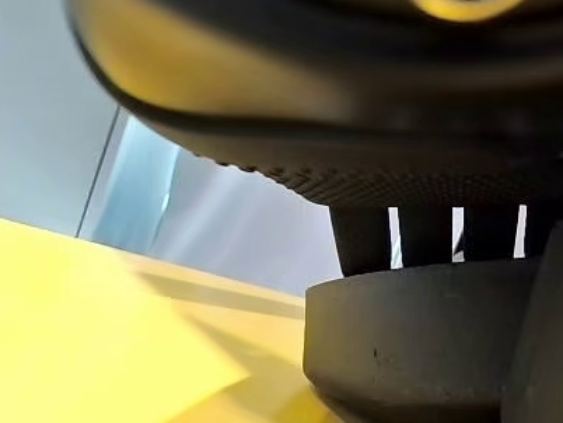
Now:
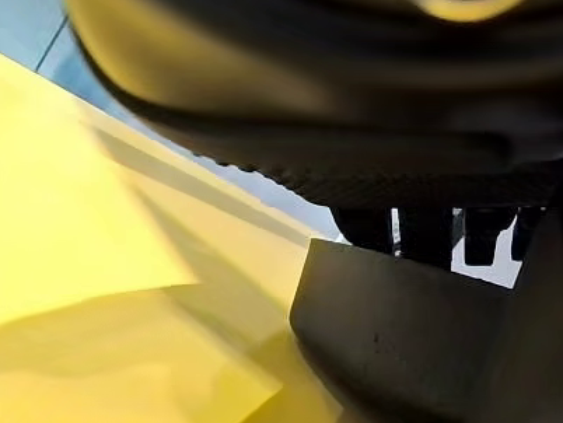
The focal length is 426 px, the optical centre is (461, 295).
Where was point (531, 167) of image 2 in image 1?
on the gripper
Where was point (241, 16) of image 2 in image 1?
on the gripper
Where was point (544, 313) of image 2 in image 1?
on the gripper
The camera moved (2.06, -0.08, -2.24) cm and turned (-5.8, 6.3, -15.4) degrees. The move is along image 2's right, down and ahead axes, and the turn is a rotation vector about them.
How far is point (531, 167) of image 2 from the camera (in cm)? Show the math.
In image 1: it moves with the camera, so can't triangulate
Depth by eye ≈ 6.7 cm
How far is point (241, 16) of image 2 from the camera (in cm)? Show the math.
In image 1: it moves with the camera, so can't triangulate
Depth by eye ≈ 4.1 cm
